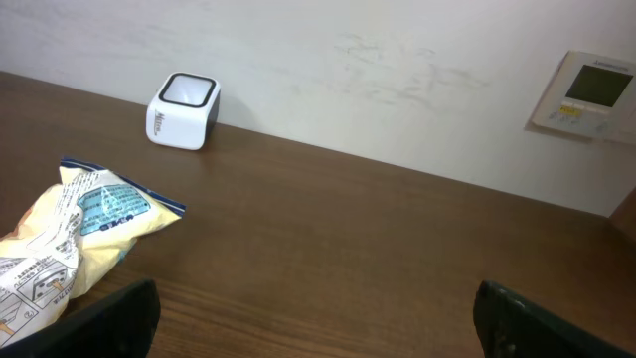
what is the distance from camera to the point at x=600, y=67 minus the distance to the point at x=146, y=248
Report lengths in cm.
18 cm.
what is the distance from camera to the point at x=338, y=144 minus the distance to the point at x=227, y=239
Report lengths in cm.
27 cm.
what is the distance from camera to the point at x=295, y=37 minus the distance to the point at x=38, y=324
Report lengths in cm.
34 cm.
How far is the point at x=140, y=42 from where the picture was taken, in cm?
59 cm.
So how far is the point at x=227, y=239 from the point at x=295, y=37, in cm?
37 cm.
